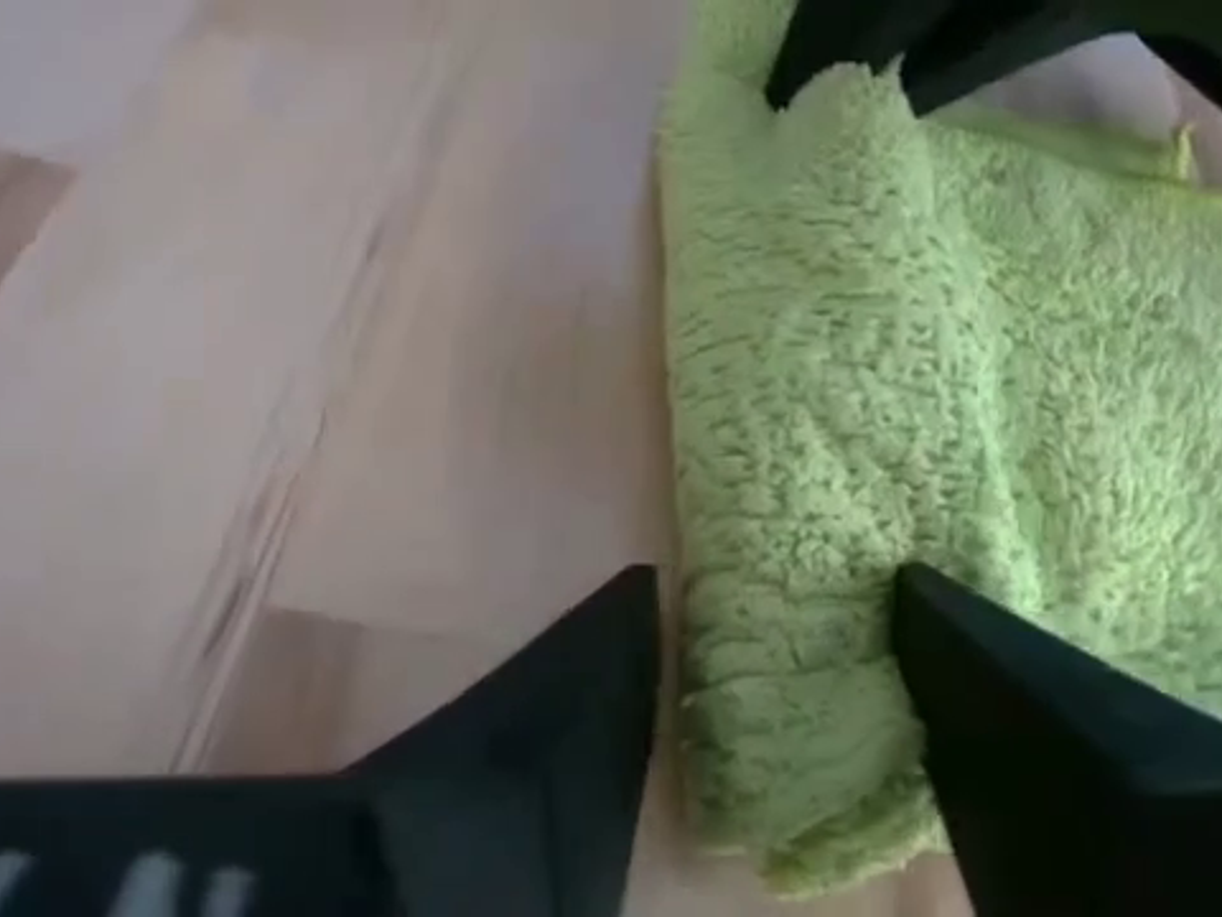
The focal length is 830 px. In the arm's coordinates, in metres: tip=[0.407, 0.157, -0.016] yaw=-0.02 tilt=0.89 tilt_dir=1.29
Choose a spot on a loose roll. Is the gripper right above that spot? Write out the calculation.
Loose roll: at (808, 459)
Going straight down, the gripper lands at: (778, 602)
Error right in the image ≈ 0.003 m
Error up in the image ≈ 0.019 m
Image right, in the arm's axes = (cos(yaw), sin(yaw)) = (cos(-0.02), sin(-0.02)) = (1.000, -0.020)
Image up, in the arm's axes = (-sin(yaw), cos(yaw)) = (0.020, 1.000)
Move = error right · image right + error up · image up = 0.003 · (1.000, -0.020) + 0.019 · (0.020, 1.000) = (0.003, 0.019) m
New position = tip + move = (0.407, 0.157) + (0.003, 0.019) = (0.410, 0.176) m
Length of the move = √(0.003² + 0.019²) = 0.019 m
Lined up (within 0.02 m)? 0.019 < 0.02, so yes
